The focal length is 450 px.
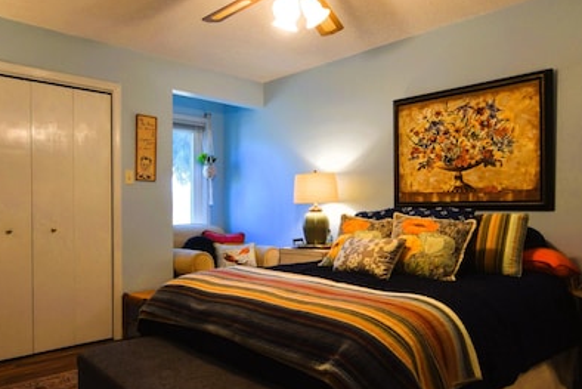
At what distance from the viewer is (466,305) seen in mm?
1860

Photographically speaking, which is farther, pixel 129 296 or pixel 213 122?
pixel 213 122

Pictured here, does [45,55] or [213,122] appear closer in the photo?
[45,55]

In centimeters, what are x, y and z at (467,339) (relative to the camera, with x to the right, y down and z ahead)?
(66, 54, 167)

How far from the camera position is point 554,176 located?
9.29ft

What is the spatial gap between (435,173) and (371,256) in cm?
119

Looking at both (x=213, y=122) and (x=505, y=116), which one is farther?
(x=213, y=122)

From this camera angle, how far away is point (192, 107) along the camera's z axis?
16.7 feet

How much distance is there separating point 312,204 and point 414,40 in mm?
1650

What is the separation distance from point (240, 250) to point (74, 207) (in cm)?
150

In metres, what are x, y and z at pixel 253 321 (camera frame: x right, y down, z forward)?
(-0.15, 0.50, 1.73)

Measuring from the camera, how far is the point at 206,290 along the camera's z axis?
2103 mm

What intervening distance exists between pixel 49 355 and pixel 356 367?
264cm

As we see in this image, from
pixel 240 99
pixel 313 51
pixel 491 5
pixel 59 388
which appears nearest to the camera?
pixel 59 388

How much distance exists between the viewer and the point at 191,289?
2.16 meters

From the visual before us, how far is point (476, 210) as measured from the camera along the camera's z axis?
3.17 meters

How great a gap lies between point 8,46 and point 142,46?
3.11ft

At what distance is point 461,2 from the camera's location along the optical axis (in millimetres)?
2927

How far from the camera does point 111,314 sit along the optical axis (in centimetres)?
347

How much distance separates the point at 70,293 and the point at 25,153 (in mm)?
1068

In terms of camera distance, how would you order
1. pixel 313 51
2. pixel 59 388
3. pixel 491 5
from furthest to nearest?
pixel 313 51 > pixel 491 5 > pixel 59 388

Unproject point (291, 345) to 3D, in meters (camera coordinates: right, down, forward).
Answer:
(0.00, 0.53, 1.55)

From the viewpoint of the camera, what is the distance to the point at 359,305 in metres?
1.70
